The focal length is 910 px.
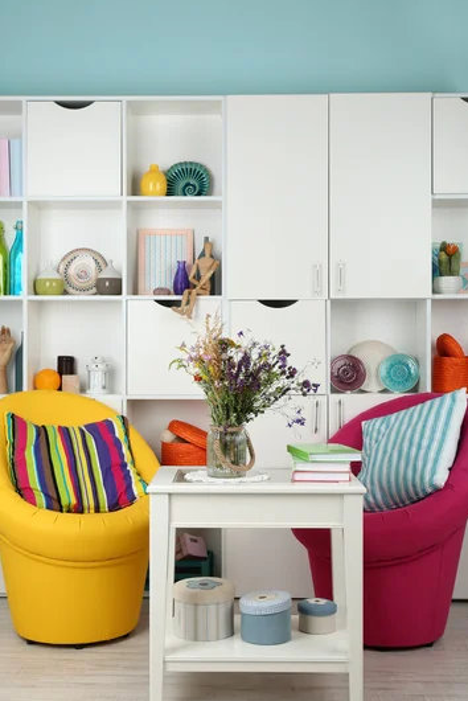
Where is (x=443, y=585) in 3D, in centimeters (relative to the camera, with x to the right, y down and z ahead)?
(75, 84, 327)

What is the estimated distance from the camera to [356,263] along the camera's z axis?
13.0 feet

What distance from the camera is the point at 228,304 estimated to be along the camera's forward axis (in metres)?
3.97

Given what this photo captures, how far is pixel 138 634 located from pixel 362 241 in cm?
187

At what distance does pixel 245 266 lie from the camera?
156 inches

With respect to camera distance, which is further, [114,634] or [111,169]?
[111,169]

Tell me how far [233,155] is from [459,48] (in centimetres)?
124

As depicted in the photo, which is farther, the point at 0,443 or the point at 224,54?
the point at 224,54

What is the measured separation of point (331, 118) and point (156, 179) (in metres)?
0.81

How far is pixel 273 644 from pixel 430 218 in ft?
6.62

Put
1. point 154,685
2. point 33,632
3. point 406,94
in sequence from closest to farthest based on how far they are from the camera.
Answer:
point 154,685
point 33,632
point 406,94

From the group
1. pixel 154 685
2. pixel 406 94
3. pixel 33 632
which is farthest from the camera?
pixel 406 94

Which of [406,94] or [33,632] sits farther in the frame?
[406,94]

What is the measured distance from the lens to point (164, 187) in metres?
4.08

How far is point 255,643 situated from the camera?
279 centimetres

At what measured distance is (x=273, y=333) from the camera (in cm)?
396

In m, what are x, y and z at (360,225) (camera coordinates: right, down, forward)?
(0.55, -0.54, 3.95)

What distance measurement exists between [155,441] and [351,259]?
49.3 inches

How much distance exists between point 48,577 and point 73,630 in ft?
0.70

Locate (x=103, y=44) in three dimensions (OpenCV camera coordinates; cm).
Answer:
(-61, -144, 429)

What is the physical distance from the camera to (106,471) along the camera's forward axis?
3.58 m

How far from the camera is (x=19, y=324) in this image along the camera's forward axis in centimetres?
430

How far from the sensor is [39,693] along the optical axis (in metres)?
2.86
